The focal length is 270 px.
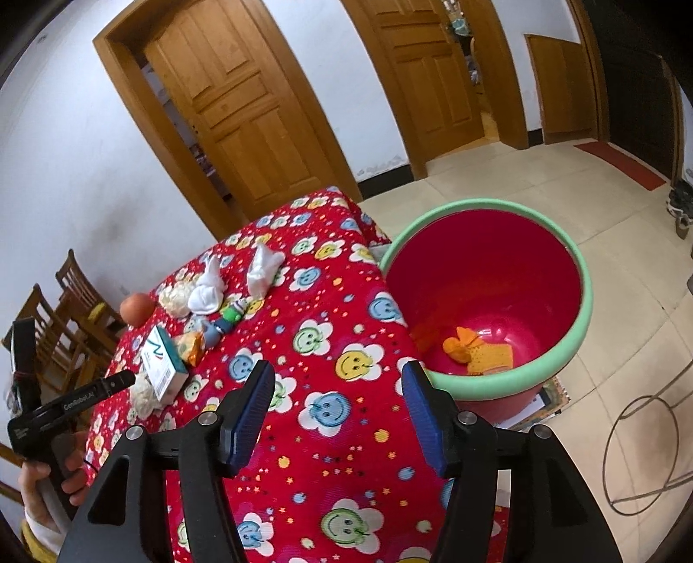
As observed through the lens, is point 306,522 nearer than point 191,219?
Yes

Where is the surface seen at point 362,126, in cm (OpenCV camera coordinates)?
(12.2, -94.8, 127.1)

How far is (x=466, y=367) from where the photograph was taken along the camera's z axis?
0.410 metres

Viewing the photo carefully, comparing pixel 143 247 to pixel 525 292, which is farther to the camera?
pixel 143 247

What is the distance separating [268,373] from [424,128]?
195.9cm

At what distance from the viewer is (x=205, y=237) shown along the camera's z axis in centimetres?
160.5

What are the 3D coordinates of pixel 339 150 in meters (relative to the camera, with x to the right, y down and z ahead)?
(-0.006, -0.832, 1.360)

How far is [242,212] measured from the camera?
1954mm

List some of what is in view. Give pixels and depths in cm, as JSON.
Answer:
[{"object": "orange wrapper", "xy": [479, 351], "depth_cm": 40.9}]

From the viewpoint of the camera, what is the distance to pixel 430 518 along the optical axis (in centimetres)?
10.4

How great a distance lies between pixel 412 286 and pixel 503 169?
1508 millimetres

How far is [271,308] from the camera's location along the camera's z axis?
28.5 centimetres

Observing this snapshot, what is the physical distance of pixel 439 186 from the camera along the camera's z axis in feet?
4.591

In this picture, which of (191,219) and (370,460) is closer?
(370,460)

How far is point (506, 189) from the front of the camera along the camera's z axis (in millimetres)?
1156

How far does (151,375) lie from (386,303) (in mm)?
275

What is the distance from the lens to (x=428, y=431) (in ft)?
0.253

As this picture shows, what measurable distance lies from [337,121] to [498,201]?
1.299 m
